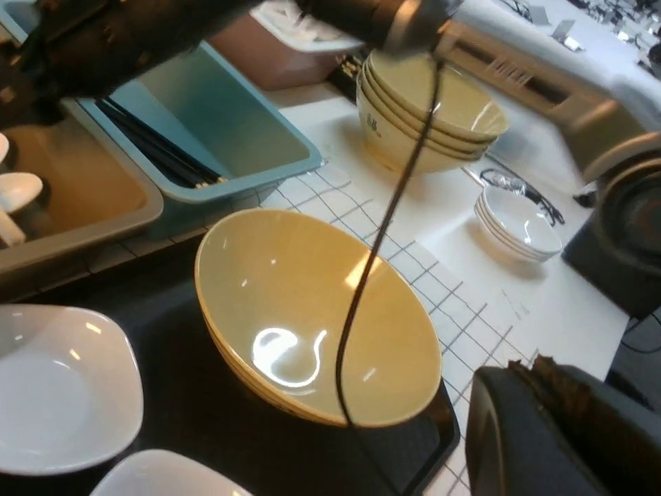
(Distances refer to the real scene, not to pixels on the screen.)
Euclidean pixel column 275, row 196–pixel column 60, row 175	294 mm
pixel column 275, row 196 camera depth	769 mm
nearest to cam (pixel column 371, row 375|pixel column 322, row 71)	pixel column 371, row 375
